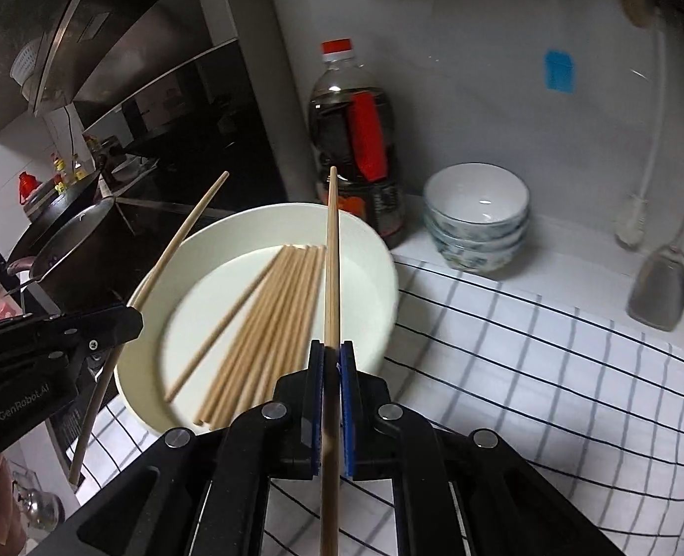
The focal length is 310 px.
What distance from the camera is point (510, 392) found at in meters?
0.231

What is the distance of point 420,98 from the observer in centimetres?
31.6

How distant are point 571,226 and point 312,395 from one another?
39.2 centimetres

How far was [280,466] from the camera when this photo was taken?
63mm

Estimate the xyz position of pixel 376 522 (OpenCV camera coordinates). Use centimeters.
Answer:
(2.8, 18.5, 17.7)

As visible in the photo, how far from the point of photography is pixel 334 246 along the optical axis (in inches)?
6.32

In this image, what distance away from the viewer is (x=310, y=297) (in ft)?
1.028

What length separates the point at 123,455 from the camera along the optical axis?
0.224 meters

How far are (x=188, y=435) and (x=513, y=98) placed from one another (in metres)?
0.383

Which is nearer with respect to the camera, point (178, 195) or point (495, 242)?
point (495, 242)

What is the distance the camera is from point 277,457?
0.065 meters

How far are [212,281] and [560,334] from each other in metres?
0.407

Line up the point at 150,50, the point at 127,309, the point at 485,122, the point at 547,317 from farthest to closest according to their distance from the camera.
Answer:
the point at 150,50 > the point at 485,122 > the point at 547,317 > the point at 127,309

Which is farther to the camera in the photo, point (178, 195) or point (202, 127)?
point (178, 195)

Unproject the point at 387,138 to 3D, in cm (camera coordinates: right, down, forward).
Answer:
(5.1, -15.2, 30.6)

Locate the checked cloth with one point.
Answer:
[551, 365]

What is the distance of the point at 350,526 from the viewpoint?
177 mm

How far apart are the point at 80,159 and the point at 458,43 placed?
46.35 inches
